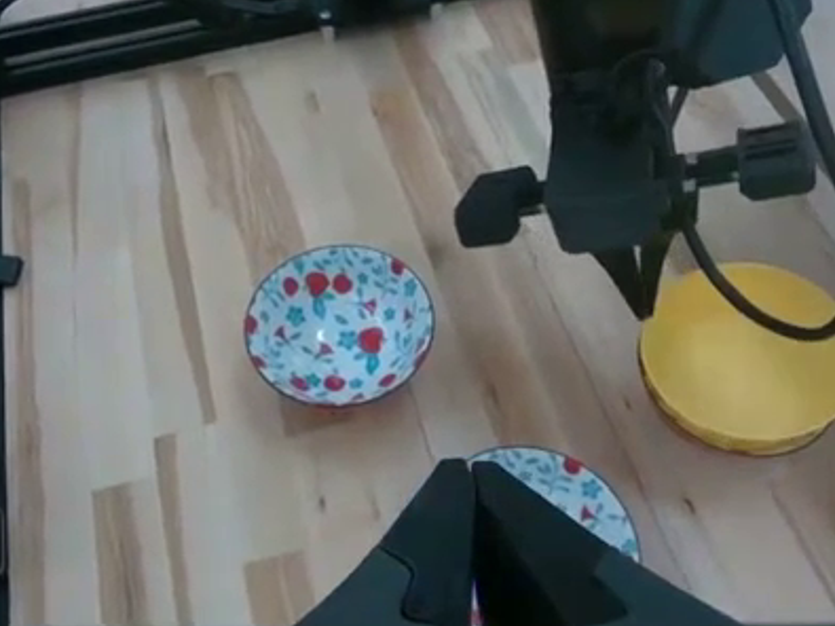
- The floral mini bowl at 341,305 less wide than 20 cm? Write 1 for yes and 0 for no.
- 1
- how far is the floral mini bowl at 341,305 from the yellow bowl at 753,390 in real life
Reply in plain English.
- They're about 27.7 cm apart.
